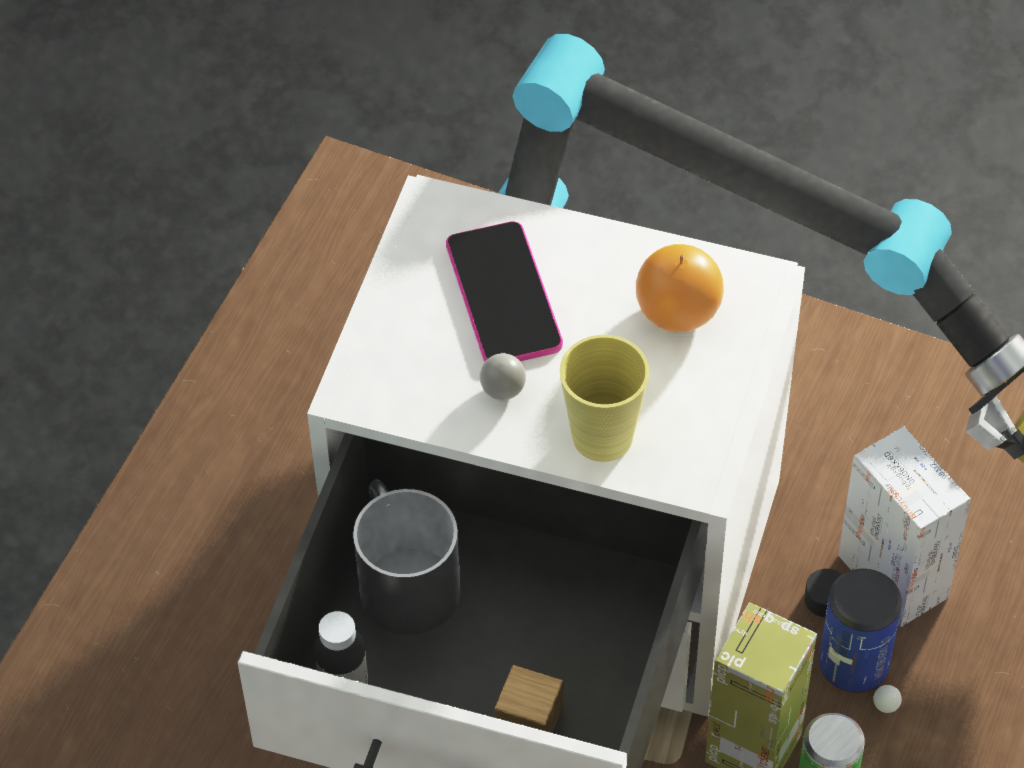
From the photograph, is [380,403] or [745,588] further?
[745,588]

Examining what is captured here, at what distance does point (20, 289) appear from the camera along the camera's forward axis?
159.56 inches

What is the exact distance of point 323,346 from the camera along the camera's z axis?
2.83 metres

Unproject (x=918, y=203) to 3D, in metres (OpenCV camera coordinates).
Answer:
(0.375, -0.166, 2.554)

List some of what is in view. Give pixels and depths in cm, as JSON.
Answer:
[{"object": "cup", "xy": [603, 394], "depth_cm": 234.2}, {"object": "mug", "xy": [407, 560], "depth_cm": 246.4}]

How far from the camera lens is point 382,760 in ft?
7.58

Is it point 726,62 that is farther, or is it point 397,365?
point 726,62

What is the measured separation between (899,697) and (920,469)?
0.711 ft

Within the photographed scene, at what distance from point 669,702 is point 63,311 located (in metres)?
1.72

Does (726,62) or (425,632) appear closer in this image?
(425,632)

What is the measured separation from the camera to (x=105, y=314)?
402.5cm

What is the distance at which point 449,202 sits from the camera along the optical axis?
98.33 inches

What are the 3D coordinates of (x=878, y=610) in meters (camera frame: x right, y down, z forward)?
(0.331, 0.205, 2.504)

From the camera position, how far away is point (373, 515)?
2.40 m

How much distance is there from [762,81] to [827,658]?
6.053 feet

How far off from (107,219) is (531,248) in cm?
177.7

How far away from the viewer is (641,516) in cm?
241.4

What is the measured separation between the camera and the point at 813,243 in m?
4.08
